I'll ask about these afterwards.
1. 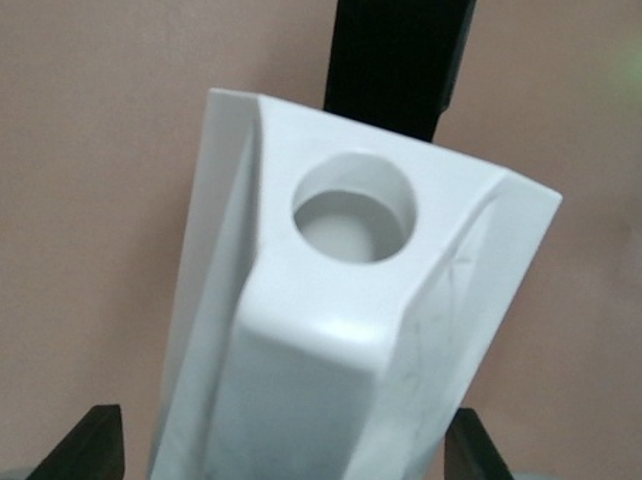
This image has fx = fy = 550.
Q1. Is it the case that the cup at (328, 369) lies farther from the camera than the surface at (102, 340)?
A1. no

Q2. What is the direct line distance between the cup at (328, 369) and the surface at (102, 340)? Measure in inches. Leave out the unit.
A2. 16.3

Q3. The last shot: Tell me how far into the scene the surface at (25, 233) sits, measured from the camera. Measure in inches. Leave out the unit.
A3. 17.6

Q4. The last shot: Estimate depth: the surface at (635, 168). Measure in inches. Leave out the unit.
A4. 25.6

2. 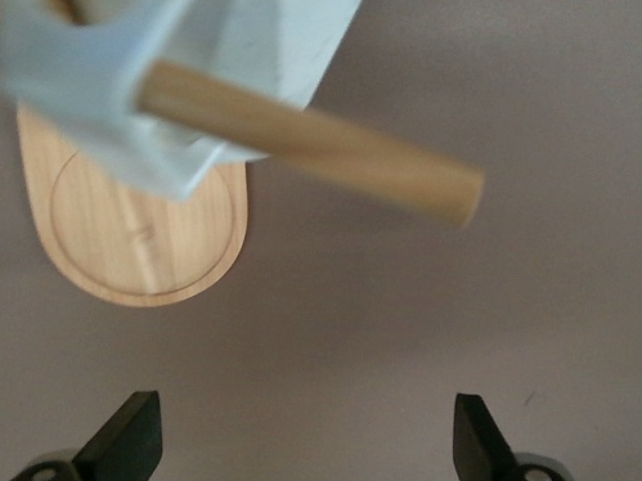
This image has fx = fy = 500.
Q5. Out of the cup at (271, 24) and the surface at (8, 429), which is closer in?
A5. cup at (271, 24)

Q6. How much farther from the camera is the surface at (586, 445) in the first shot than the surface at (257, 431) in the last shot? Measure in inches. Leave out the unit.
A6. 6.1

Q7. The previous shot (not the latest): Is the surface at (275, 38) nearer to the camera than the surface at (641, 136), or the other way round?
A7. surface at (275, 38)

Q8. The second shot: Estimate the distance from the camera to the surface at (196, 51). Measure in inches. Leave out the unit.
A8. 5.1

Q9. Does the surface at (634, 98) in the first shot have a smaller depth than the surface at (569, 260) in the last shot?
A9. no

